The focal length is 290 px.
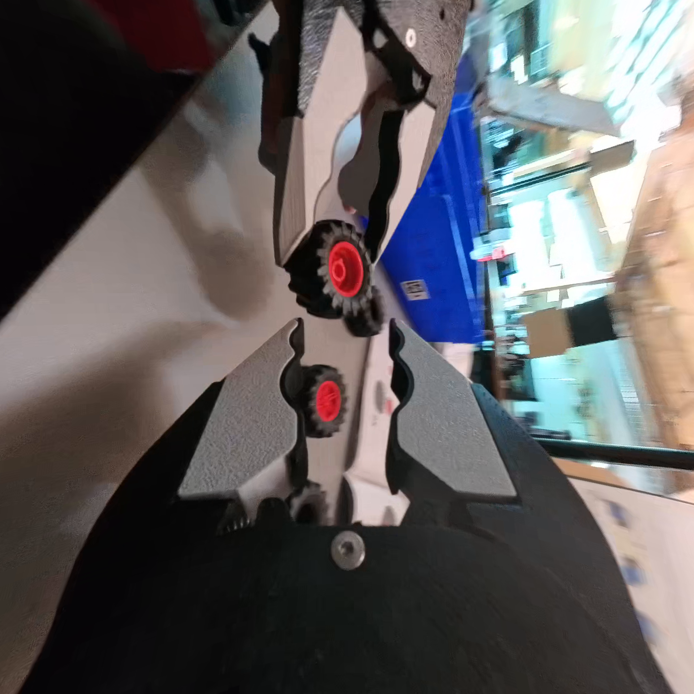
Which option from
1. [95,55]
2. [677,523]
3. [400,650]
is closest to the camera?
[400,650]

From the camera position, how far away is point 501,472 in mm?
66

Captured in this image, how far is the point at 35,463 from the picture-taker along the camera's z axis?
103 millimetres

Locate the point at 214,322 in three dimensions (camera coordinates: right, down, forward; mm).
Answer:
(-77, -14, 169)

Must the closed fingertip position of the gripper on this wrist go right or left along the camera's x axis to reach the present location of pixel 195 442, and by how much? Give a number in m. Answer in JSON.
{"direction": "left", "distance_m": 0.038}

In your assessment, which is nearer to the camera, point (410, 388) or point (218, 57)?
point (410, 388)

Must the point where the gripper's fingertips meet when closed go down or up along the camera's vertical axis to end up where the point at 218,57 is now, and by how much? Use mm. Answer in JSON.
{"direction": "up", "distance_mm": 174}

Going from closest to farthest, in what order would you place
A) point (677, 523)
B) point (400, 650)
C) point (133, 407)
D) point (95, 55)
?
point (400, 650) → point (133, 407) → point (95, 55) → point (677, 523)

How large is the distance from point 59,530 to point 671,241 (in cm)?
739.7

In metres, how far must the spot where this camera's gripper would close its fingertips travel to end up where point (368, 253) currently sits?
0.054

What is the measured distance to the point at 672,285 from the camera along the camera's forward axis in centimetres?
490.4

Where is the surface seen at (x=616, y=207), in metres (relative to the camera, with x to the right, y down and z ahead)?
(4.542, -2.352, 4.914)

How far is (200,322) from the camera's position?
0.531ft

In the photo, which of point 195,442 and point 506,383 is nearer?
point 195,442

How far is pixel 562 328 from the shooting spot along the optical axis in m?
1.774

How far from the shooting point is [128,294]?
0.132 m

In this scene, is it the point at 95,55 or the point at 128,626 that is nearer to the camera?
the point at 128,626

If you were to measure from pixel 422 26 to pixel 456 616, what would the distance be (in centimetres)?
20.8

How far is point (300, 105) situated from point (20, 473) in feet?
0.558

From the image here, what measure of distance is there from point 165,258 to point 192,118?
0.289ft

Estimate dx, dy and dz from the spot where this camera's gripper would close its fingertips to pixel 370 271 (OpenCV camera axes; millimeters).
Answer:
(14, -32, 27)

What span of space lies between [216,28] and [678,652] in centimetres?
172.1

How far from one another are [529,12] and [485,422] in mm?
6249

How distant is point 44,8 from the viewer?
0.159 m

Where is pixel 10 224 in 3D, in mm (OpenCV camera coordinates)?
(-133, -49, 116)

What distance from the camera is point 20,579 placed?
9.7 centimetres

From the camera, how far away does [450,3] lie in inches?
5.39
